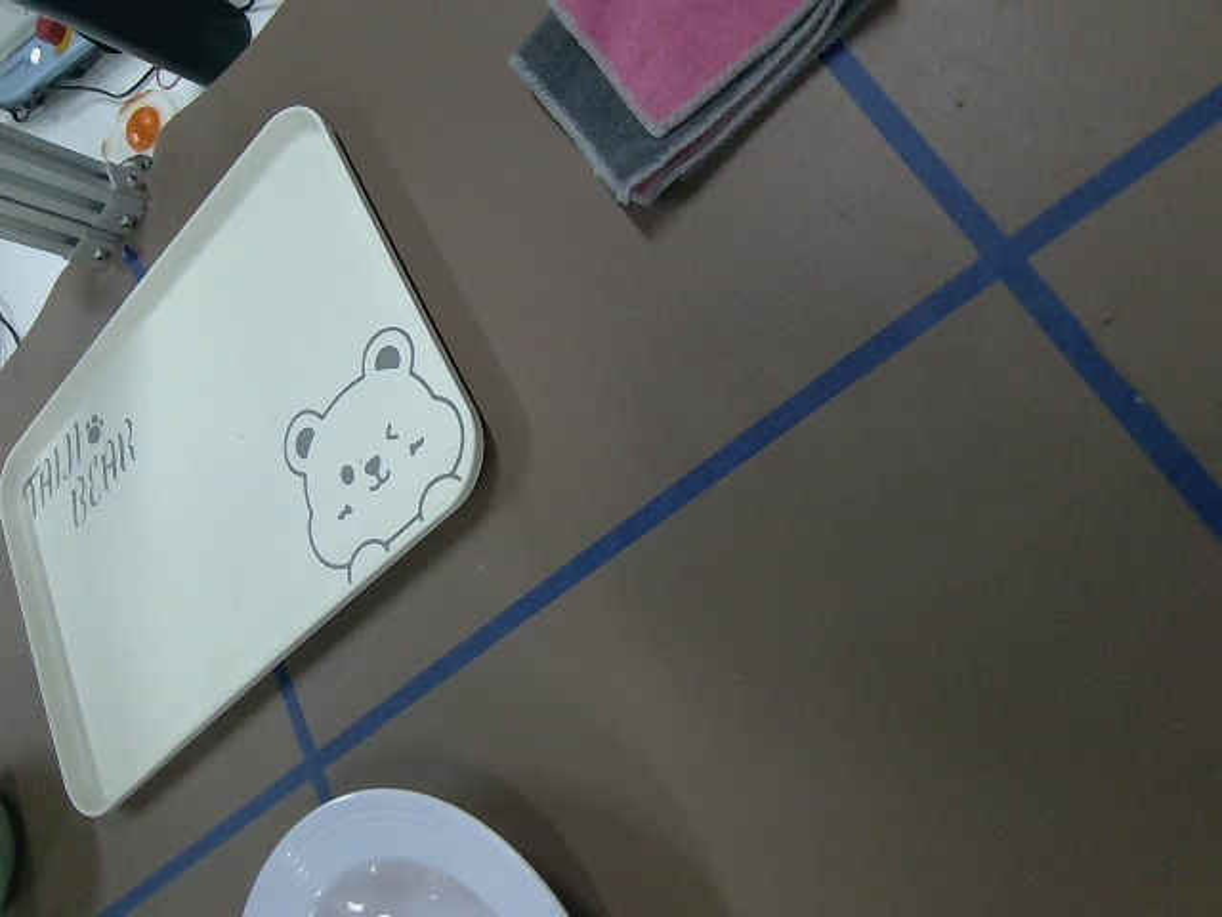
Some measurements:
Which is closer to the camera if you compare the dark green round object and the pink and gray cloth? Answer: The pink and gray cloth.
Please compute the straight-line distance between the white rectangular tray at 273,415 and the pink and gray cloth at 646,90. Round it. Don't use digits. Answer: Twenty-seven centimetres.
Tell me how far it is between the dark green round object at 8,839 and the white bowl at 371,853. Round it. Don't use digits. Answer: Thirty-six centimetres.
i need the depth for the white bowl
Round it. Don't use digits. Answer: Thirty-eight centimetres.
